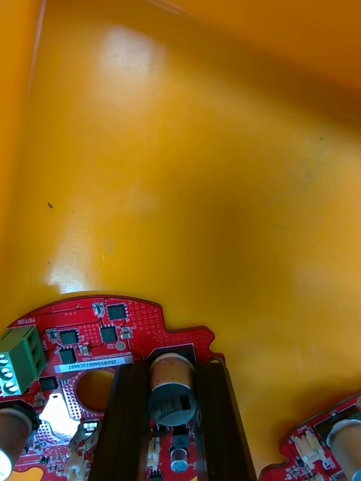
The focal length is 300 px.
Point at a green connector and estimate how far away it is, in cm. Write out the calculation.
Pixel: (21, 359)
Edges: (23, 326), (23, 394)
Size in the image = 394 - 326 = 68 px
Actual size ≈ 2.1 cm
Depth = focal length · actual size / size in the image = 300 · 2.1 / 68 = 9.3 cm
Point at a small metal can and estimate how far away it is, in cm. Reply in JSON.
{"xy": [171, 387], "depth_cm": 8.8}
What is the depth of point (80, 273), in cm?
9.6
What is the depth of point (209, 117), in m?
0.077
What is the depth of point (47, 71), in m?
0.074
